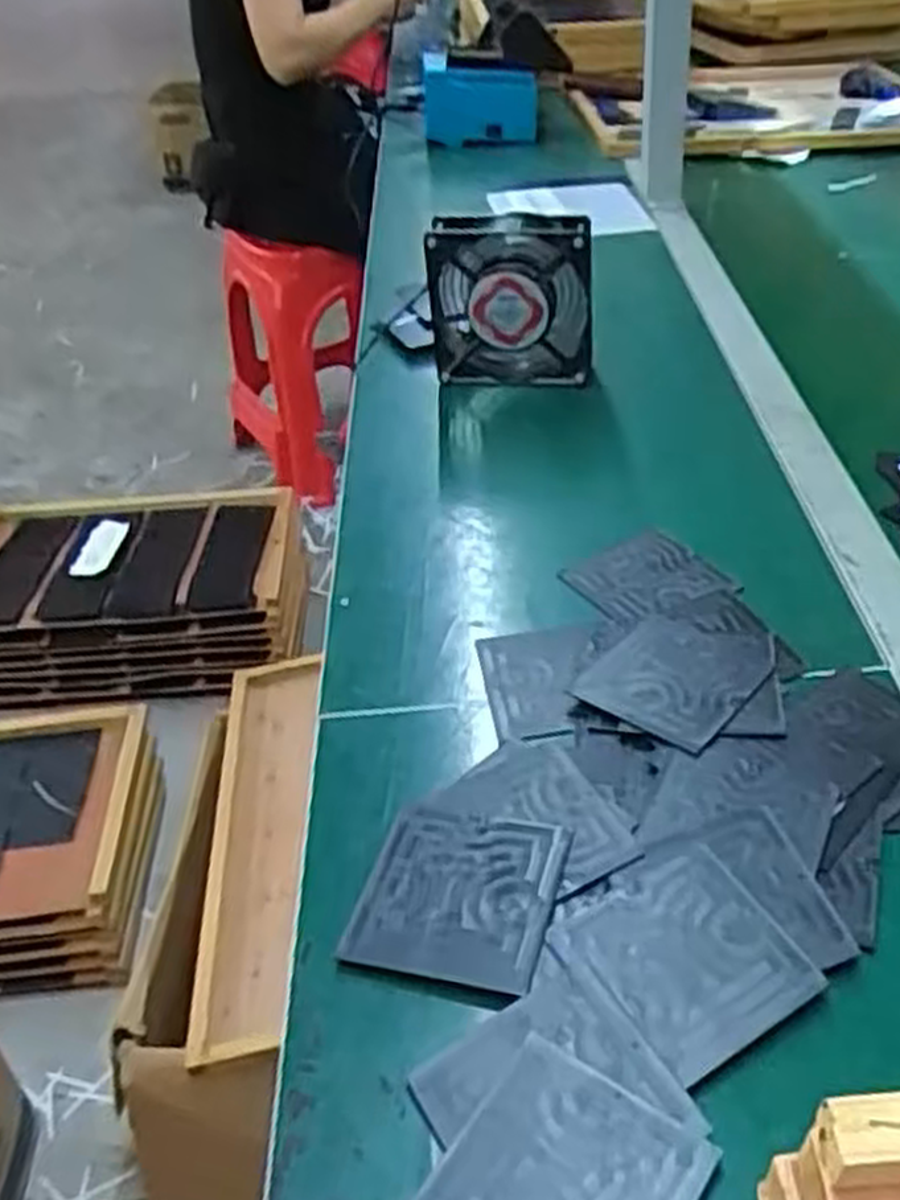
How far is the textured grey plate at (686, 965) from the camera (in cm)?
41.9
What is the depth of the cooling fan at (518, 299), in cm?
80.5
